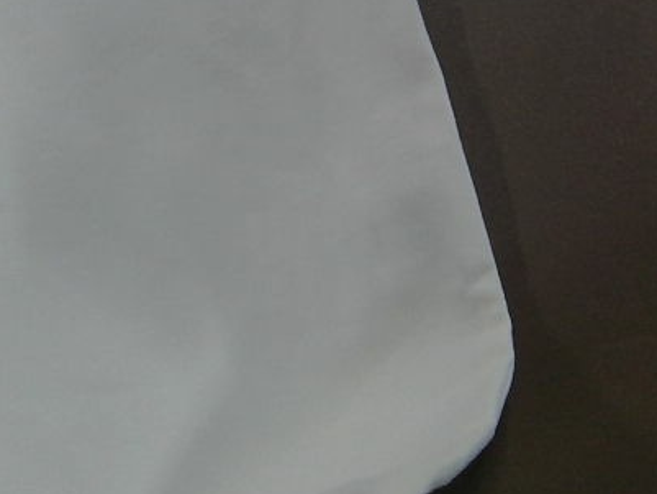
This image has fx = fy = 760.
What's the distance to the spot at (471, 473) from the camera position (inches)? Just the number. 8.3
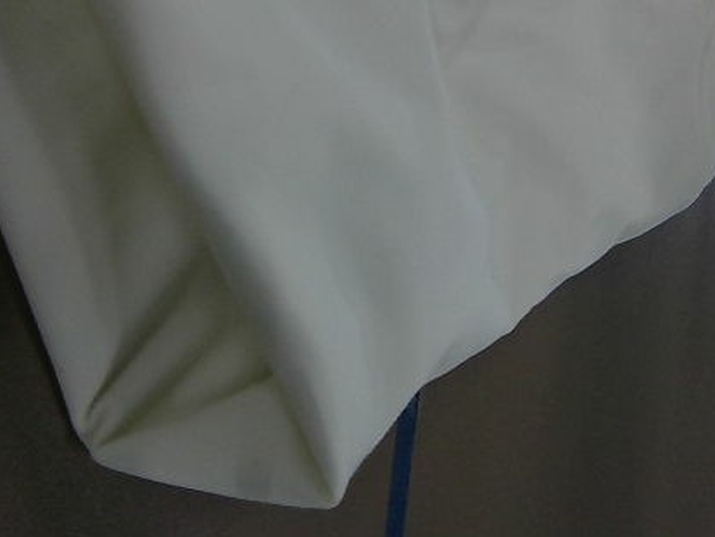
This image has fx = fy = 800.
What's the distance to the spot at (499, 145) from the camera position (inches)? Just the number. 11.5
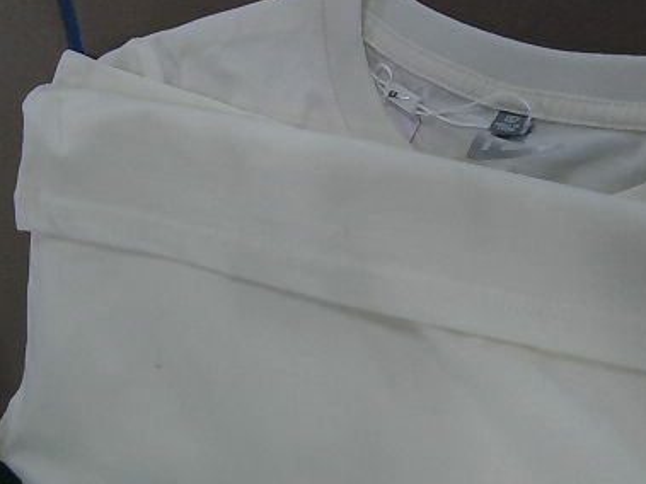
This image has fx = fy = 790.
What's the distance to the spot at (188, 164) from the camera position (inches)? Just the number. 14.4
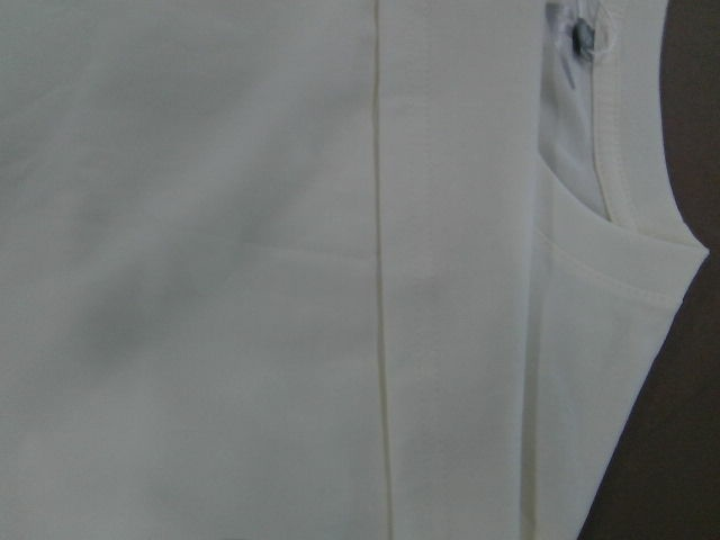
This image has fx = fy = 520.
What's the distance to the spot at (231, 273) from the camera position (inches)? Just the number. 7.8
